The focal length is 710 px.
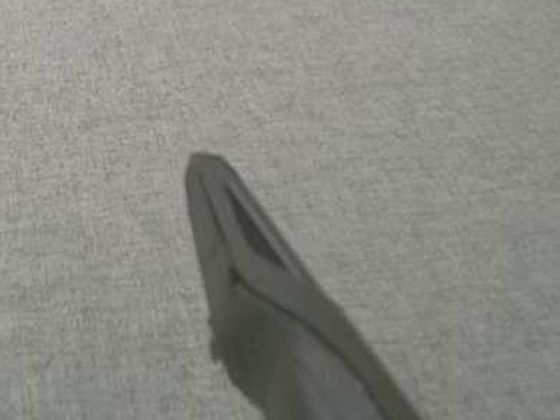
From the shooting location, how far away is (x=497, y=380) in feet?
0.559

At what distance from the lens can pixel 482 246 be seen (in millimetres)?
192

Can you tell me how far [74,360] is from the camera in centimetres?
14.4

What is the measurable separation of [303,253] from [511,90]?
96 mm

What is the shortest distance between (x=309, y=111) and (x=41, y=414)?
114mm

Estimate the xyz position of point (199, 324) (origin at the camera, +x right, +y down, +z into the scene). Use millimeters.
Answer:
(-17, 24, 158)

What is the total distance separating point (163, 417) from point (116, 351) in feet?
0.053

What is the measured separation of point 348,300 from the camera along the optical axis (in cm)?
17.2

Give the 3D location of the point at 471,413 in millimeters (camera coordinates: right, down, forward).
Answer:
(36, 40, 164)

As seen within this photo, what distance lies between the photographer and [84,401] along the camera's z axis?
5.52 inches

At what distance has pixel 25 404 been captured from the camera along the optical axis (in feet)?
0.446

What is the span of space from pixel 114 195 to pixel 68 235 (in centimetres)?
1.7

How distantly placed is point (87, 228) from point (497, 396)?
3.60 inches

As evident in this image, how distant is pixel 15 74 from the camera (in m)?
0.194

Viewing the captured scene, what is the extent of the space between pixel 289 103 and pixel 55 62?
6.9 cm

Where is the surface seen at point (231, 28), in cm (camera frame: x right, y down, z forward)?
(-1.4, -5.8, 23.1)

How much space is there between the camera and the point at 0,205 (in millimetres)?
163

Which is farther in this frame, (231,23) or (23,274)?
(231,23)

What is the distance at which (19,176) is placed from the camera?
0.169m
